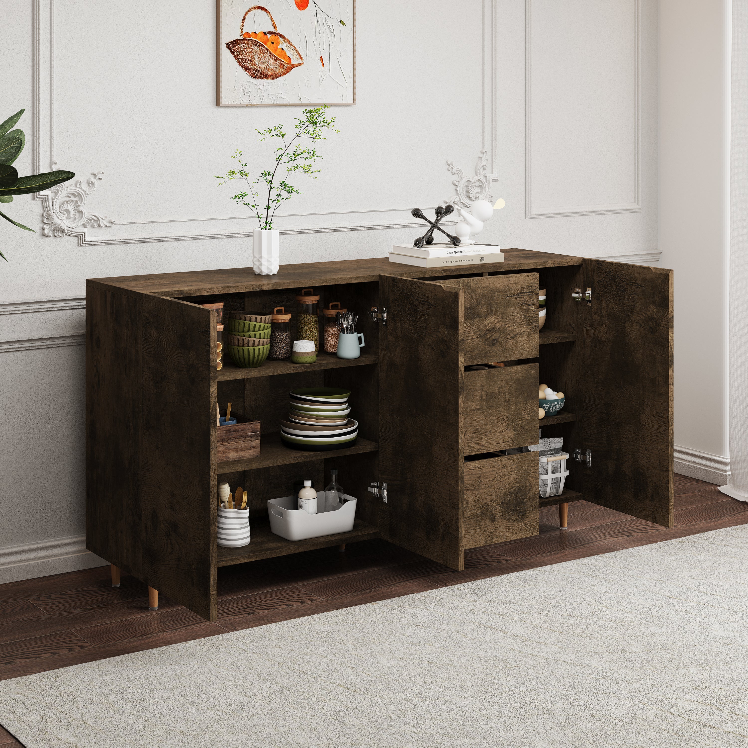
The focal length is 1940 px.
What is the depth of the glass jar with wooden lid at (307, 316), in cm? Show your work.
Endpoints: (317, 294), (316, 352)
True size ≈ 17.5 cm
Size in pixels = √((317 − 316)² + (352 − 294)²) = 58 px
Distance = focal length × true size / size in pixels = 1940 × 17.5 / 58 = 585.3 cm
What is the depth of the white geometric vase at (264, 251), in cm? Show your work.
Endpoints: (265, 229), (265, 274)
True size ≈ 13.3 cm
Size in pixels = 274 − 229 = 45 px
Distance = focal length × true size / size in pixels = 1940 × 13.3 / 45 = 573.4 cm
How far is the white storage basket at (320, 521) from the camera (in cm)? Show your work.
Endpoints: (269, 522), (355, 507)
True size ≈ 26.6 cm
Size in pixels = √((355 − 269)² + (522 − 507)²) = 87 px
Distance = focal length × true size / size in pixels = 1940 × 26.6 / 87 = 593.1 cm
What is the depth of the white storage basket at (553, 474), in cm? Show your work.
Endpoints: (554, 455), (554, 495)
True size ≈ 13.7 cm
Size in pixels = 495 − 455 = 40 px
Distance = focal length × true size / size in pixels = 1940 × 13.7 / 40 = 664.5 cm
